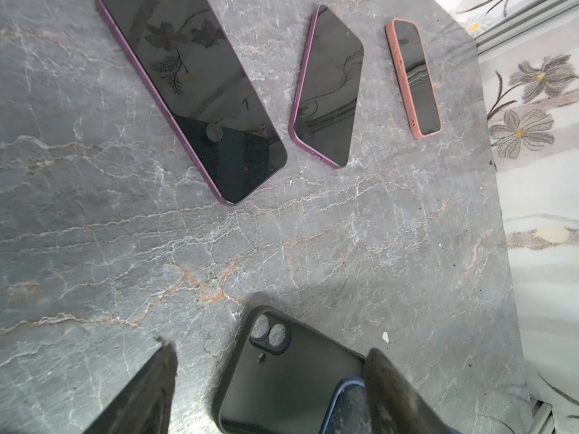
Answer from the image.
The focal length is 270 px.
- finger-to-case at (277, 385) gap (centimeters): 12.7
